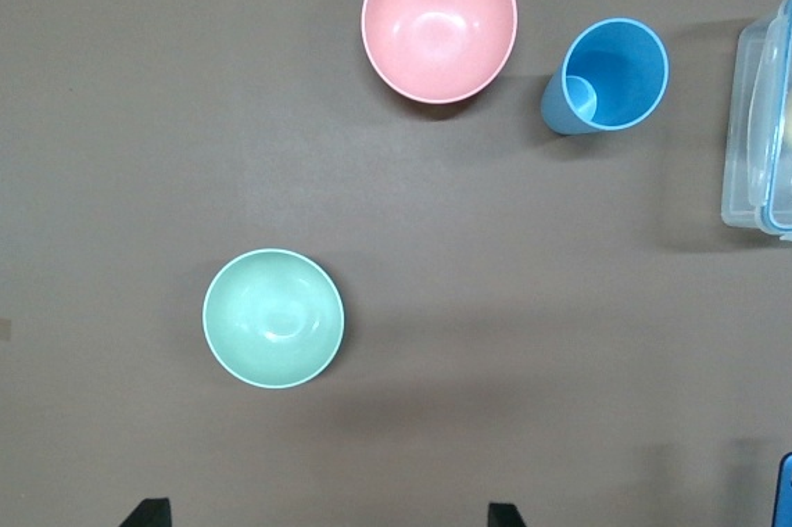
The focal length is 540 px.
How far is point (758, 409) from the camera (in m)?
0.571
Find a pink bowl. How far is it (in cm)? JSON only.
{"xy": [438, 39], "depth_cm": 50.3}
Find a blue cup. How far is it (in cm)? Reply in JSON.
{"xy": [608, 83], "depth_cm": 48.9}
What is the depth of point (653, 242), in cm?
54.3
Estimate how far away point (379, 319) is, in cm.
56.4
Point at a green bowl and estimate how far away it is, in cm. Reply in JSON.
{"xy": [272, 305], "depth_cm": 55.6}
